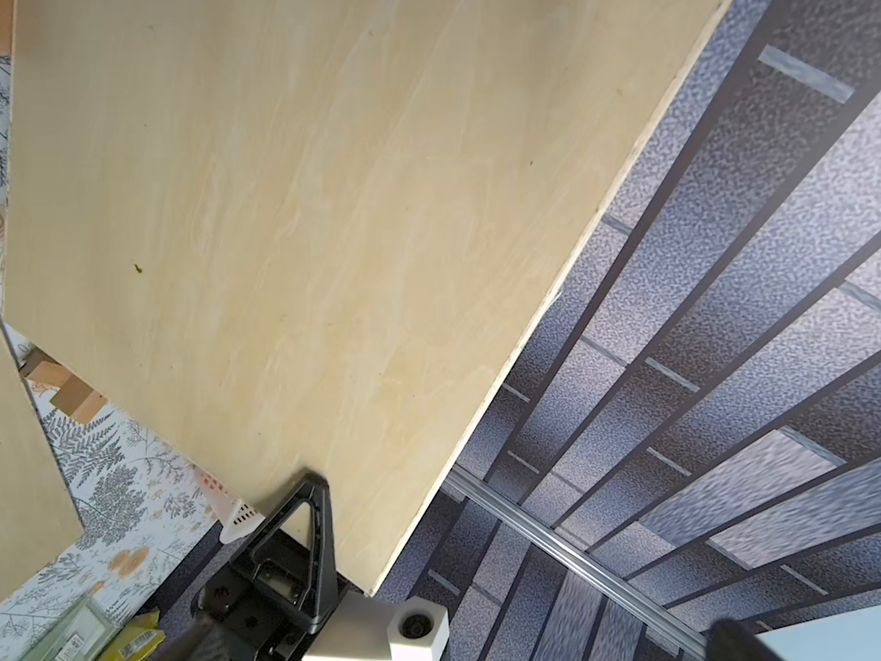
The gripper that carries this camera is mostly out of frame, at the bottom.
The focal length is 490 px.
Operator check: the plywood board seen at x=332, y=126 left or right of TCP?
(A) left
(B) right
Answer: (A)
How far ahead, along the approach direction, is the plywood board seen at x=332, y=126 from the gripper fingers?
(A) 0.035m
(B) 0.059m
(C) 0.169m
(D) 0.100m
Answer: (C)
